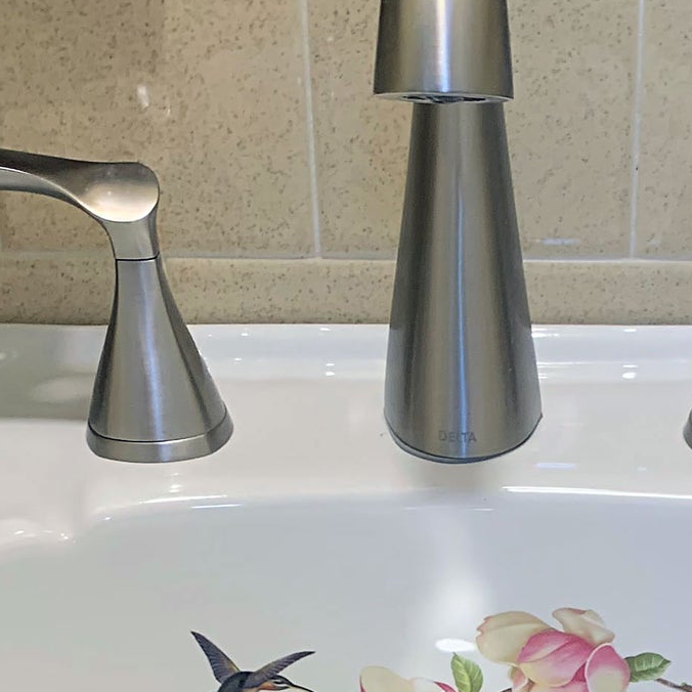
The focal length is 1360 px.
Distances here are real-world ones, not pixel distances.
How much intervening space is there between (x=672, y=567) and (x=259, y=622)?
172mm

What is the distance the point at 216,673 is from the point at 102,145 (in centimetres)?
25

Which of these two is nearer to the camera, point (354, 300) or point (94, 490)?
point (94, 490)

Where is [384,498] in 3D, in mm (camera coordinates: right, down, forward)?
(16, 62, 548)

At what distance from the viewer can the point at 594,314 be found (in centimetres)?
66

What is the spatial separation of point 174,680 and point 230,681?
0.02 meters

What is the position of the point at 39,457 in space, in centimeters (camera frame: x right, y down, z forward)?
(-13, 5, 59)

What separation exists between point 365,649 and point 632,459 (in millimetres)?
137

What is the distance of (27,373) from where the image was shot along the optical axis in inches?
25.9

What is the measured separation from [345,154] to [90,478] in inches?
7.6

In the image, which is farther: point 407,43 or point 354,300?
point 354,300

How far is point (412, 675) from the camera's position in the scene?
0.56 meters

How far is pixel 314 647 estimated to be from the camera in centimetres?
56

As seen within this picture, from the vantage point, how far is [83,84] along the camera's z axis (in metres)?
0.65

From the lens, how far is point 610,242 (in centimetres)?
65

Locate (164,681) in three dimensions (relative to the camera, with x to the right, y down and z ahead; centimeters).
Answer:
(-7, 14, 55)

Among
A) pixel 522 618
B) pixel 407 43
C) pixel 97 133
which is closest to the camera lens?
pixel 407 43

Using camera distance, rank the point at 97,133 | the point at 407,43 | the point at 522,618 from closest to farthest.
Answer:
the point at 407,43
the point at 522,618
the point at 97,133

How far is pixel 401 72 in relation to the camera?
451 mm

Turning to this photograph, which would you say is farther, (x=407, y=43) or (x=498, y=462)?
(x=498, y=462)

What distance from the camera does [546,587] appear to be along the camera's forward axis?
550 millimetres

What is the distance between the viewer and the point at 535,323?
66 centimetres
